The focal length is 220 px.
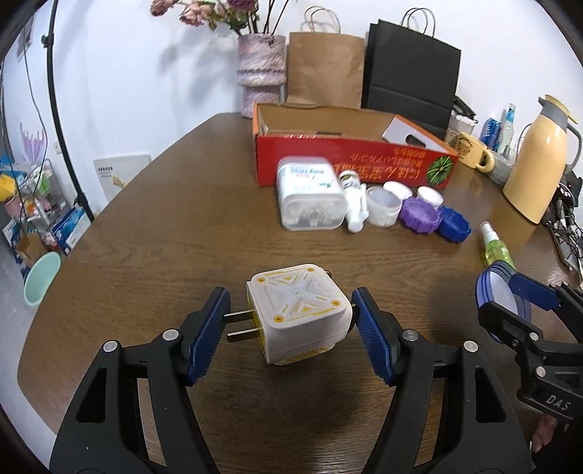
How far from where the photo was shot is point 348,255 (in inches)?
8.05

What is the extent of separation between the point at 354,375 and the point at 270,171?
229 millimetres

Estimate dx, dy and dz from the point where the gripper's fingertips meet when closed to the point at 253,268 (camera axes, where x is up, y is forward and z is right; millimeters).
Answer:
(3, 58, -31)

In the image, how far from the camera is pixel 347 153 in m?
0.258

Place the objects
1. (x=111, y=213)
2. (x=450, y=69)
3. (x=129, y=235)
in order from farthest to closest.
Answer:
1. (x=450, y=69)
2. (x=111, y=213)
3. (x=129, y=235)

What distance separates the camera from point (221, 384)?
116 mm

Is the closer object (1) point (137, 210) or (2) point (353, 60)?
(1) point (137, 210)

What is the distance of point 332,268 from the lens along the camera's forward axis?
0.634ft

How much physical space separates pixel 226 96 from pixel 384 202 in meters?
0.599

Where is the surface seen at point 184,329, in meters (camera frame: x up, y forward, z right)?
(-0.039, 0.075, -0.042)

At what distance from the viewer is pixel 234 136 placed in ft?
1.411

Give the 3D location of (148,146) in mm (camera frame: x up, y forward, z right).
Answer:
(332, 708, -555)

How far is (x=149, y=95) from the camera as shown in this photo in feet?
1.872

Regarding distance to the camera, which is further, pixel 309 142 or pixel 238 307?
pixel 309 142

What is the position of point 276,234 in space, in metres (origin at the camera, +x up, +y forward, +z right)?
(-0.003, 0.221, -0.014)

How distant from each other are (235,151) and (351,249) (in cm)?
27.2

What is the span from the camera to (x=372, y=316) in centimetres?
8.9

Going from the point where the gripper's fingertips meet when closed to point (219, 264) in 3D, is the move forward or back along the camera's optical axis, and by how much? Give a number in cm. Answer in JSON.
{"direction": "forward", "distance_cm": 5.9}

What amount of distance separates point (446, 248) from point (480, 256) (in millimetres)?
61

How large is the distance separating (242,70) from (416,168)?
0.458 meters

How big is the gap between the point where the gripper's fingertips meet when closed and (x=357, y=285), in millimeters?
76

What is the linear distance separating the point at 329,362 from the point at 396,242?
145 mm

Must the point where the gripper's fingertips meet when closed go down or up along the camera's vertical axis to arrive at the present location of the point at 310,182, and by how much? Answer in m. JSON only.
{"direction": "up", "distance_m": 0.082}

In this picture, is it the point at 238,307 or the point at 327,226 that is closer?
the point at 238,307

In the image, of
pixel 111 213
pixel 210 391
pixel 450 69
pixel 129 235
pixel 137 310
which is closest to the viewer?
pixel 210 391

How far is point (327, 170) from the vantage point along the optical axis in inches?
9.26

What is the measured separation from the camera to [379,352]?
7.3 centimetres
